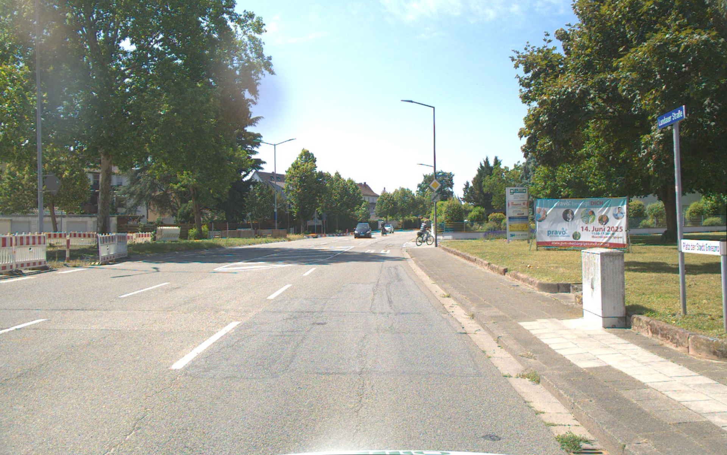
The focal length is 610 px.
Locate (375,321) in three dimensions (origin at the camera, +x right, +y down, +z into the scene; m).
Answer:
(0.09, 1.47, 9.62)

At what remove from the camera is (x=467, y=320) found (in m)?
9.92

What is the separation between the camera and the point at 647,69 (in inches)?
420

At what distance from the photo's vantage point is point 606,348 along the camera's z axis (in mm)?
7040

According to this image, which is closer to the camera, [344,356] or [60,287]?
[344,356]

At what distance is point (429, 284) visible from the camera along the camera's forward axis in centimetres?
1605

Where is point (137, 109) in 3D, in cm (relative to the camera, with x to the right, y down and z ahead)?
(-1134, -532, 2990)

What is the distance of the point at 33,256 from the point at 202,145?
40.7 ft

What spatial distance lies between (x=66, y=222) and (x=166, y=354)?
56.1 meters

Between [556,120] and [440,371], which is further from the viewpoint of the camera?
[556,120]

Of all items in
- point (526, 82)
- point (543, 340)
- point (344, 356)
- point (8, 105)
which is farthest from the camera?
point (8, 105)

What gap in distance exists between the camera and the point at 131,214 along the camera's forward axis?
244 ft

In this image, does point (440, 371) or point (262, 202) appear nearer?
point (440, 371)

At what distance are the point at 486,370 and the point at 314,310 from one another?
4768 millimetres

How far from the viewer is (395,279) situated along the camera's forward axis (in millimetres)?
17259

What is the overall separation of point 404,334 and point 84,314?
5476 millimetres

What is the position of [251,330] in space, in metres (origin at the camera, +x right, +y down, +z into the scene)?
(-1.69, 1.45, 8.78)

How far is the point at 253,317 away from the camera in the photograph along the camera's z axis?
9978mm

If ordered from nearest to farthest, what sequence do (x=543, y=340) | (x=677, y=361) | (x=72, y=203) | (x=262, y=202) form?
(x=677, y=361) < (x=543, y=340) < (x=72, y=203) < (x=262, y=202)

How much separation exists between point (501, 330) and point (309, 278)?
9.36 meters

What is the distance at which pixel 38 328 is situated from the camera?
8788 millimetres

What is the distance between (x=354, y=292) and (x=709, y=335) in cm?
821

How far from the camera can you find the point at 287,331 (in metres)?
8.82
